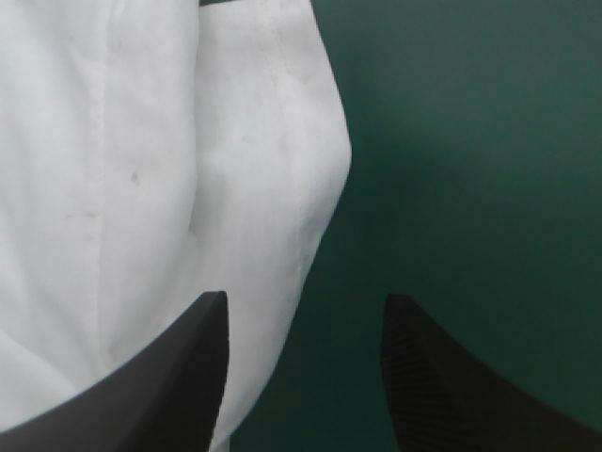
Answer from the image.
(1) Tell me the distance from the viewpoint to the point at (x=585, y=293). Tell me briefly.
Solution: The depth of the point at (x=585, y=293) is 7.1 inches.
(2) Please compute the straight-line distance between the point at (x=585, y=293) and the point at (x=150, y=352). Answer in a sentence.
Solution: A straight line from the point at (x=585, y=293) to the point at (x=150, y=352) would be 6.5 inches long.
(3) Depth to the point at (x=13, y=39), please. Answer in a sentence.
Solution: The picture puts the point at (x=13, y=39) at a depth of 6.3 inches.
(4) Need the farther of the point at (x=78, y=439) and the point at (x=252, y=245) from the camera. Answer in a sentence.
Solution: For the point at (x=78, y=439) versus the point at (x=252, y=245), the deeper object is the point at (x=252, y=245).
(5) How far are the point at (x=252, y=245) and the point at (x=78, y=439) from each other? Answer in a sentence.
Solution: As the crow flies, the point at (x=252, y=245) to the point at (x=78, y=439) is 4.7 inches.
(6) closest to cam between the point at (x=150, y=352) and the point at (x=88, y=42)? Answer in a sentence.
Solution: Between the point at (x=150, y=352) and the point at (x=88, y=42), the one closer to the camera is the point at (x=150, y=352).
